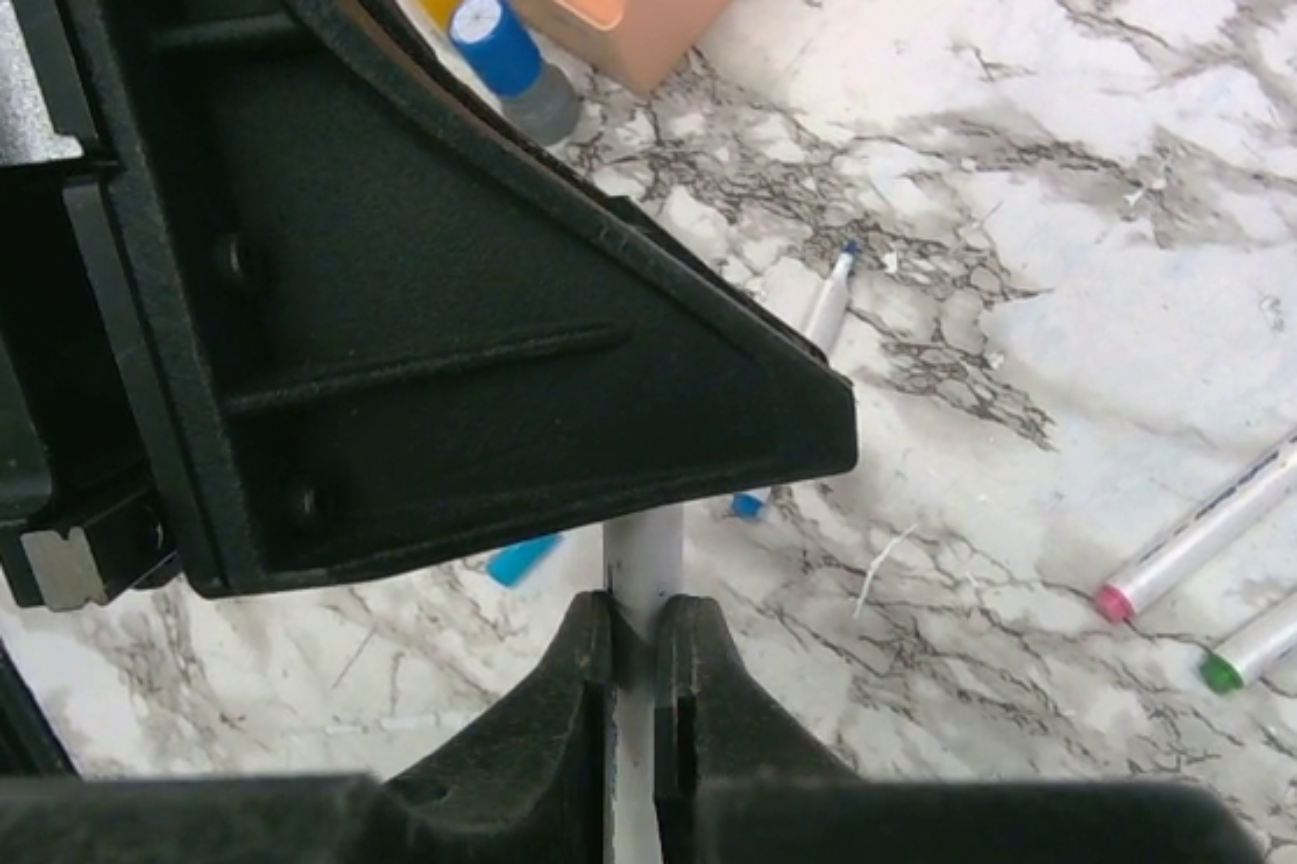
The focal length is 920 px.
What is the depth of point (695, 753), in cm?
8.4
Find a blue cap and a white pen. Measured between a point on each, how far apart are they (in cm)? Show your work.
Blue cap: pixel (487, 29), depth ≈ 35.1 cm
White pen: pixel (830, 308), depth ≈ 34.3 cm
Offset across the image ≈ 17.1 cm
Depth offset = 35.1 - 34.3 = 0.8 cm
Straight-line distance = √(offset across the image² + depth offset²) = √(17.1² + 0.8²) = 17.1 cm
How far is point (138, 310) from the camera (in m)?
0.097
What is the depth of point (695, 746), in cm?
8.5
